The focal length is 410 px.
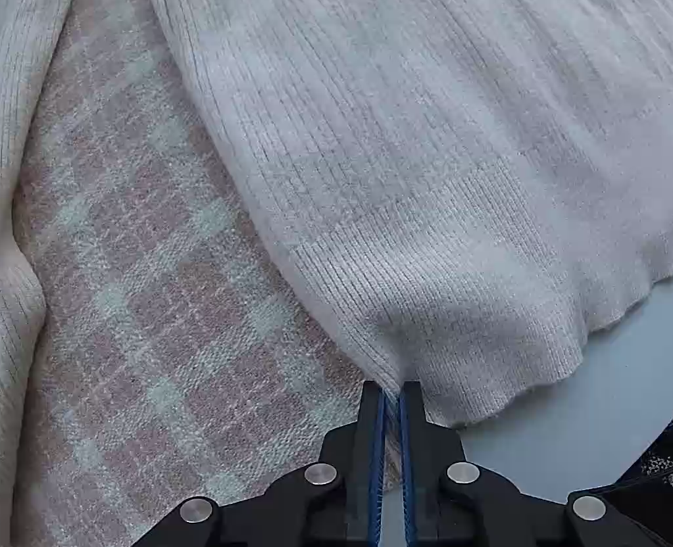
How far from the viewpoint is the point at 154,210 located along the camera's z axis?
0.406 feet

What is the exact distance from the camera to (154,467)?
0.115 m

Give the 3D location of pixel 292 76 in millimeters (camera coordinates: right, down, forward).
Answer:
(-15, -61, 115)

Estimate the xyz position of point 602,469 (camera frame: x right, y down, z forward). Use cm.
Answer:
(10.4, 7.9, 12.3)

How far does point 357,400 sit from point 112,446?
0.088 meters

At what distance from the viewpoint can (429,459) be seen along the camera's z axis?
0.270 feet

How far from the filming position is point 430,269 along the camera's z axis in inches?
4.25

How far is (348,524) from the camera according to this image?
0.067m

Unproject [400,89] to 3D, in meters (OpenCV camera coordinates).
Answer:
(0.019, -0.058, 0.117)

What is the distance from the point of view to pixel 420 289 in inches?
4.17

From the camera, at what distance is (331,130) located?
112 millimetres

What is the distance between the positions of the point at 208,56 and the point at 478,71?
9.2cm

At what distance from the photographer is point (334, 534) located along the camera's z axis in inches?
2.57

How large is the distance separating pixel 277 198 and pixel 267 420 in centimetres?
6.7

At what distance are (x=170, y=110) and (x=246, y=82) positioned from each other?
33mm

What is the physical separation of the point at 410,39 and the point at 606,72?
0.290ft

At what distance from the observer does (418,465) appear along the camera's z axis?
0.265 feet

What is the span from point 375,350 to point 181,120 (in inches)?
3.98
